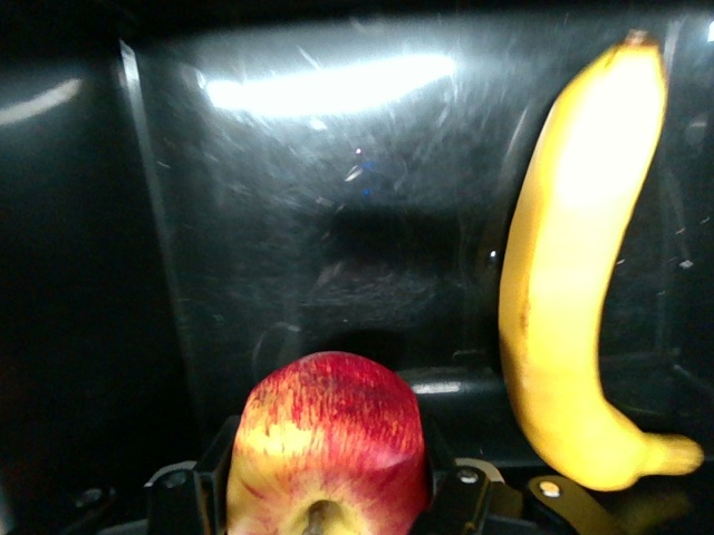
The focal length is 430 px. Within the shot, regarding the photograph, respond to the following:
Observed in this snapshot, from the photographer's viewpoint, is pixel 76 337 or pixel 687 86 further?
pixel 687 86

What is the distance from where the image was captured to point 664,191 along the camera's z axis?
182mm

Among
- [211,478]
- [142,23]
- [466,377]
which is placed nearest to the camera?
[211,478]

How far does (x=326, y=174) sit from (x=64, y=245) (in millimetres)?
99

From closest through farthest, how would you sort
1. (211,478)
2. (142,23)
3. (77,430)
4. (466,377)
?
(211,478) → (77,430) → (142,23) → (466,377)

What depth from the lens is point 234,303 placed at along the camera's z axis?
0.20m

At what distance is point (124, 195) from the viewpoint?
17.1cm

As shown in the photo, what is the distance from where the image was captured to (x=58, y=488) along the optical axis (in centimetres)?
13.3

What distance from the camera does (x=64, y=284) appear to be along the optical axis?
5.41 inches

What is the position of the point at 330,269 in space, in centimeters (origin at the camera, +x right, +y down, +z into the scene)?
(-1.3, -0.1, 19.6)

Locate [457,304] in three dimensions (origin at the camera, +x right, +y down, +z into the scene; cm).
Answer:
(4.5, 1.5, 19.9)

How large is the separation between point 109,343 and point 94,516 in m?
0.07

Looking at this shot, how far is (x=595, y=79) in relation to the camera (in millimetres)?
147

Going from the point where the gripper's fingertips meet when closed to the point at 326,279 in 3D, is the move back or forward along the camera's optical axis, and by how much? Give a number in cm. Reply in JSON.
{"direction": "forward", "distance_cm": 3.4}

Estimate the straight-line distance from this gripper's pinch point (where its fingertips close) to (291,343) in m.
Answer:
0.06

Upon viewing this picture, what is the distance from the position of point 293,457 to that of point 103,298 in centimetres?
9.2

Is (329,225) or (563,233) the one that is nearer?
(563,233)

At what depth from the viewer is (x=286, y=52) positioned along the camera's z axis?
171 millimetres

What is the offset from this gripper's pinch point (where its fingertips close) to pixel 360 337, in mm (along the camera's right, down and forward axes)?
(11, -32, 41)

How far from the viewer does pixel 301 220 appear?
0.19 meters

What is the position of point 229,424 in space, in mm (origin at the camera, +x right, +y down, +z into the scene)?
(-45, 52, 148)

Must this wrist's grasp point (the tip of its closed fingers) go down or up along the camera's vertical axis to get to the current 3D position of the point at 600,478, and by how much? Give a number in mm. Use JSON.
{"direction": "down", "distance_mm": 27}

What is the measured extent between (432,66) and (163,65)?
109 mm

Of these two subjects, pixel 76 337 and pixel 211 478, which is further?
pixel 76 337

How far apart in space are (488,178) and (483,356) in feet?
0.27

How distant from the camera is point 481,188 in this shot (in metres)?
0.18

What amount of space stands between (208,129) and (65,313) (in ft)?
0.30
